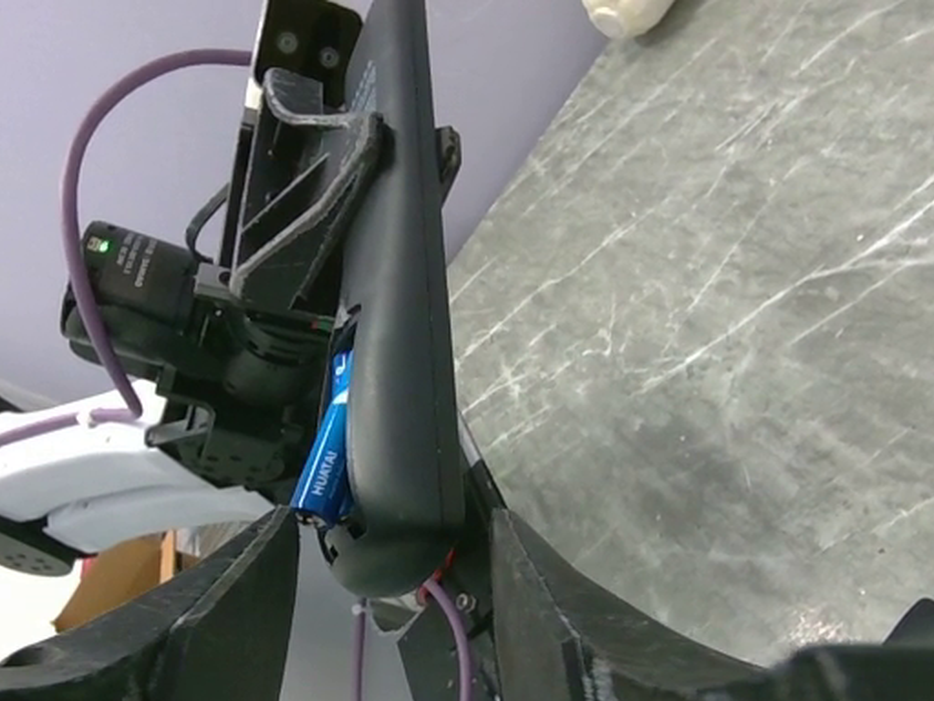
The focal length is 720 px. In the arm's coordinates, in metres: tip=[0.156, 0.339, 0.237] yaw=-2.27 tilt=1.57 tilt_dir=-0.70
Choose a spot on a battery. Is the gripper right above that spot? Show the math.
Battery: pixel (321, 488)
Going straight down, the gripper lands at: (392, 522)
Gap right in the picture ≈ -0.004 m
Gap up in the picture ≈ 0.005 m
Picture right, in the arm's axes = (cos(yaw), sin(yaw)) = (cos(-2.27), sin(-2.27)) = (-0.644, -0.765)
Picture up, in the arm's axes = (-sin(yaw), cos(yaw)) = (0.765, -0.644)
Move = gap right × picture right + gap up × picture up = -0.004 × (-0.644, -0.765) + 0.005 × (0.765, -0.644) = (0.006, 0.000) m
New position = tip + move = (0.156, 0.339) + (0.006, 0.000) = (0.162, 0.339) m
Distance to move = √(0.006² + 0.000²) = 0.006 m
Lined up (within 0.02 m)? 0.006 < 0.02, so yes
